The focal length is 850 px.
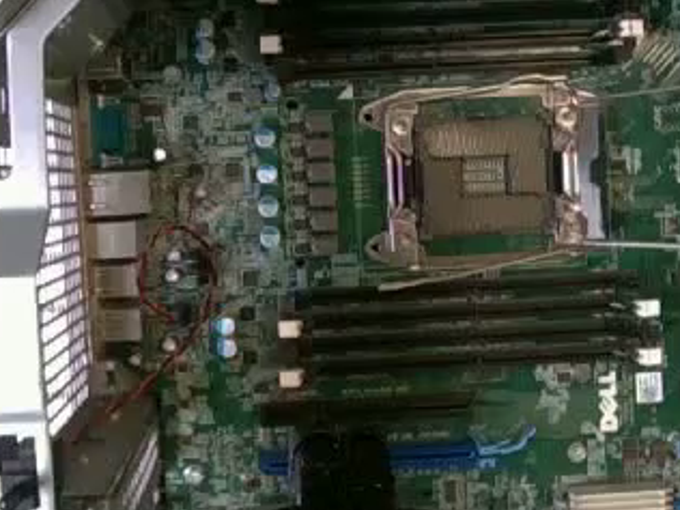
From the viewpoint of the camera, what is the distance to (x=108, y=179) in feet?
1.06

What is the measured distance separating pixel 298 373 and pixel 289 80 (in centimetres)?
12.1

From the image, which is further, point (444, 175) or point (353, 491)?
point (444, 175)

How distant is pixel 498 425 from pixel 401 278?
0.08 metres

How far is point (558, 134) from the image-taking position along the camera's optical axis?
0.36 metres

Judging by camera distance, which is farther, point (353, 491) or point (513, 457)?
point (513, 457)

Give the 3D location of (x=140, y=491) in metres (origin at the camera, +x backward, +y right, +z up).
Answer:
(-0.305, -0.072, -0.085)

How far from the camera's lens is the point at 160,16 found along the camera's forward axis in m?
0.35

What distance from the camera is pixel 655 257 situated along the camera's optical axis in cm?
37.5

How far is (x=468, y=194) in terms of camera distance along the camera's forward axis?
364mm

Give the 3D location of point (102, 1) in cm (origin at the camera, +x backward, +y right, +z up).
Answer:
(-25.6, -7.4, 7.9)

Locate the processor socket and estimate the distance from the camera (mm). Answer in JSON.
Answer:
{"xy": [480, 175], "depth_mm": 364}

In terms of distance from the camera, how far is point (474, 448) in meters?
0.36

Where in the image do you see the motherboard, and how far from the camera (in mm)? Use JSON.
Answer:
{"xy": [211, 158], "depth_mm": 356}

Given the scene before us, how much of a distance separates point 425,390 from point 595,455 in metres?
0.08

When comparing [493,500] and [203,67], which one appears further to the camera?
[493,500]

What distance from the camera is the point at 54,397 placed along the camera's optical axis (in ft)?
0.76

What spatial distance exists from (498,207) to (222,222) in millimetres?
117

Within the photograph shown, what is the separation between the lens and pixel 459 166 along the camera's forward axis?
36.3 cm
